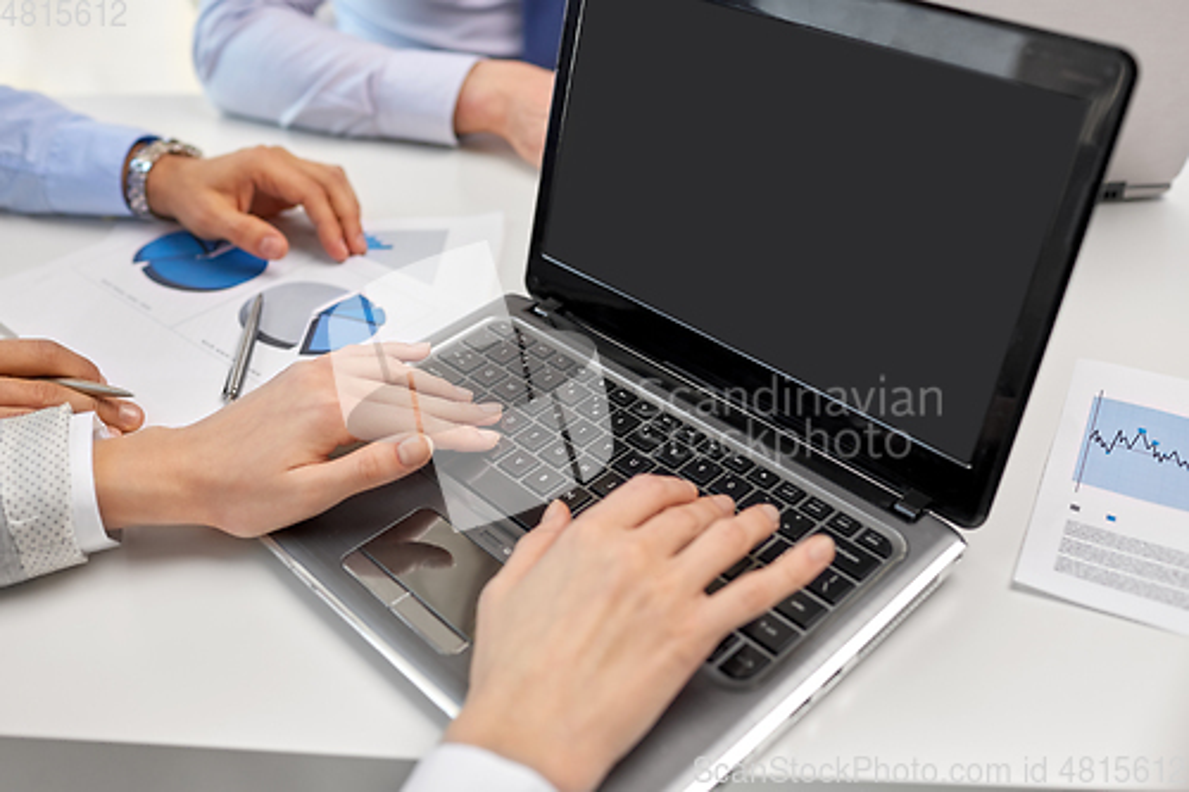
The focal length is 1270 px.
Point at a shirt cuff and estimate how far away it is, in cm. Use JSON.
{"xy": [86, 486], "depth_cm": 69.8}
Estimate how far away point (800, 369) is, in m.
0.714
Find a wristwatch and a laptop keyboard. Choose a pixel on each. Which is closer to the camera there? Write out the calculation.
Wristwatch: at (146, 167), depth ≈ 99.6 cm
Laptop keyboard: at (624, 443), depth ≈ 72.8 cm
Comparison: 72.8 < 99.6
Answer: laptop keyboard
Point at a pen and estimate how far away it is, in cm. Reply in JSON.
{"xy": [243, 353], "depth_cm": 84.7}
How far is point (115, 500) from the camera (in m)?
0.699
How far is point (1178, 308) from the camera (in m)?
0.896
